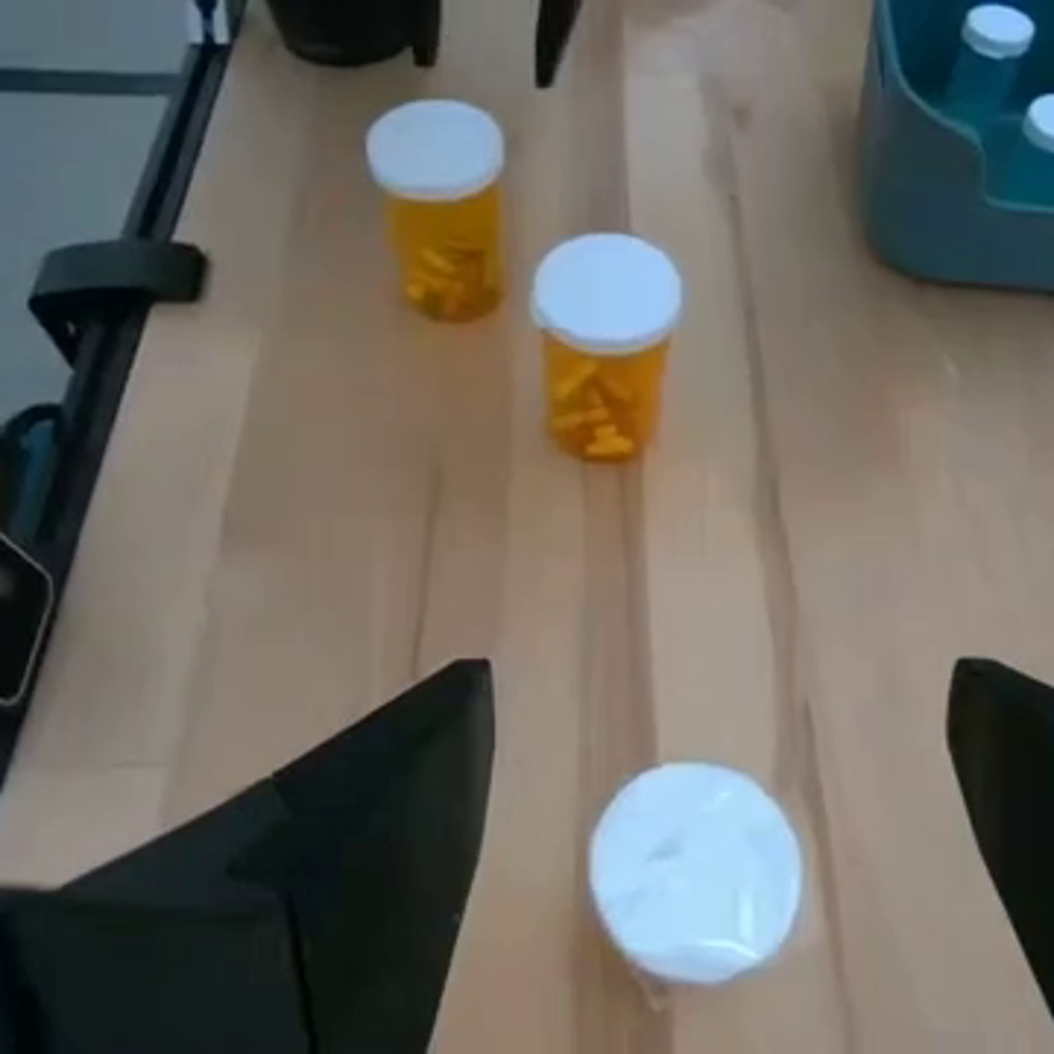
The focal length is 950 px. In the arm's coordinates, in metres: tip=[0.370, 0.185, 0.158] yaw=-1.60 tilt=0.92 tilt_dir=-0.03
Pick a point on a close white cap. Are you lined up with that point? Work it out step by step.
Close white cap: at (698, 868)
Spot straight below the gripper: (672, 880)
Offset right in the image ≈ 0.005 m
Offset up in the image ≈ 0.003 m
Image right, in the arm's axes = (cos(yaw), sin(yaw)) = (cos(-1.60), sin(-1.60)) = (-0.029, -1.000)
Image up, in the arm's axes = (-sin(yaw), cos(yaw)) = (1.000, -0.029)
Move = offset right × image right + offset up × image up = 0.005 × (-0.029, -1.000) + 0.003 × (1.000, -0.029) = (0.003, -0.005) m
Target = tip + move = (0.370, 0.185) + (0.003, -0.005) = (0.373, 0.180) m
Distance to move = √(0.003² + (-0.005)²) = 0.006 m
Lined up (within 0.02 m)? 0.006 < 0.02, so yes
